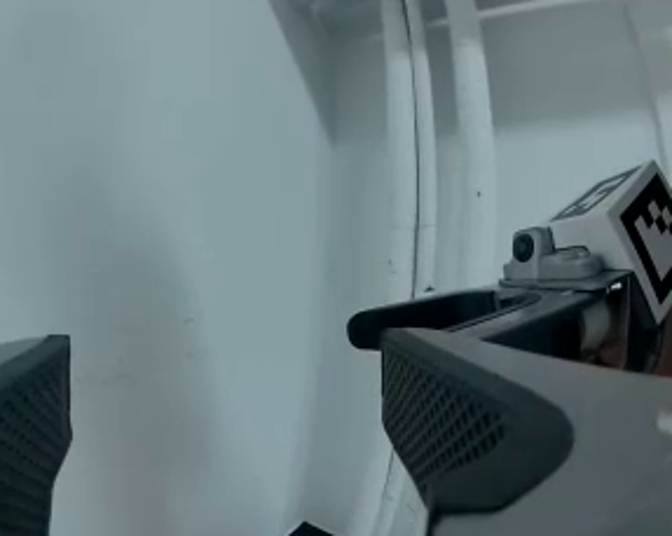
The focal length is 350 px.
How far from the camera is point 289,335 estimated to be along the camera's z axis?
3.476ft

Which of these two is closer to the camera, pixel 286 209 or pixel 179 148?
pixel 179 148

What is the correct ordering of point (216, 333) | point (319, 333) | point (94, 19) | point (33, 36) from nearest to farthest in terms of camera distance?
1. point (33, 36)
2. point (94, 19)
3. point (216, 333)
4. point (319, 333)

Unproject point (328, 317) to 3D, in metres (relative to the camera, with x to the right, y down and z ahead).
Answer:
(-0.022, 0.168, 1.264)

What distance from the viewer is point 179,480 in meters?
0.721

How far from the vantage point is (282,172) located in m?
0.942

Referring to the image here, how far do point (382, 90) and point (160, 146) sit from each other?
2.885ft

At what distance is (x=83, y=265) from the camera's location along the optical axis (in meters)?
0.464

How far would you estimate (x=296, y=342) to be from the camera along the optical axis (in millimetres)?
1106

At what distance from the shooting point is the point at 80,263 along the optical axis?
18.06 inches

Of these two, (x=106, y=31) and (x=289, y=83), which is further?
(x=289, y=83)

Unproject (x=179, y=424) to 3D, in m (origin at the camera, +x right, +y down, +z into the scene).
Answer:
(-0.305, 0.345, 0.700)

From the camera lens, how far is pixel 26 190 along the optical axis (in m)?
0.360

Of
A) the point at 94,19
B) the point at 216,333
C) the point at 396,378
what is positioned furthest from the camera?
the point at 216,333

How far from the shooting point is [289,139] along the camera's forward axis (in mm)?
962

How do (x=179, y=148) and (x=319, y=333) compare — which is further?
(x=319, y=333)

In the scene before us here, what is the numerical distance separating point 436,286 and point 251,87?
2.279 feet

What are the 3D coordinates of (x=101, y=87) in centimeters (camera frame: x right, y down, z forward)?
(-37.1, -28.1, 43.2)

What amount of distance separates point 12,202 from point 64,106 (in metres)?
0.170

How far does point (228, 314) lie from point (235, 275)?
93mm

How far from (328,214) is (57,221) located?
906 mm

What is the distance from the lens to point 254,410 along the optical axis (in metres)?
0.949

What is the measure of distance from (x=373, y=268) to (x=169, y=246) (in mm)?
731
